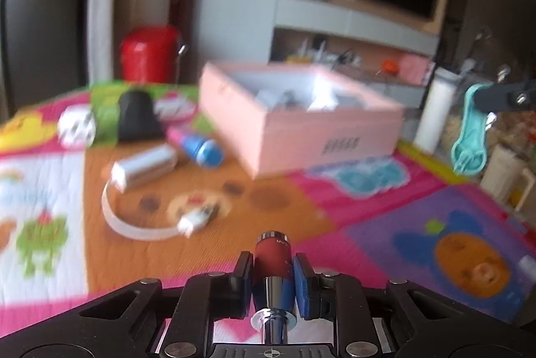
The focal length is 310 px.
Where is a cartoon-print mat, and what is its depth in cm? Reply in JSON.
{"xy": [44, 202], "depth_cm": 21.7}
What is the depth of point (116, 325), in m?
0.061
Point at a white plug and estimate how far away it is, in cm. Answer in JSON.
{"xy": [77, 126], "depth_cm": 29.4}
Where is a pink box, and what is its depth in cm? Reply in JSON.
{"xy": [299, 132], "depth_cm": 29.6}
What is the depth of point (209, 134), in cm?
36.6
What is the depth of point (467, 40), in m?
2.680
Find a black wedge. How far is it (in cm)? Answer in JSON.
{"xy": [137, 116], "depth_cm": 32.8}
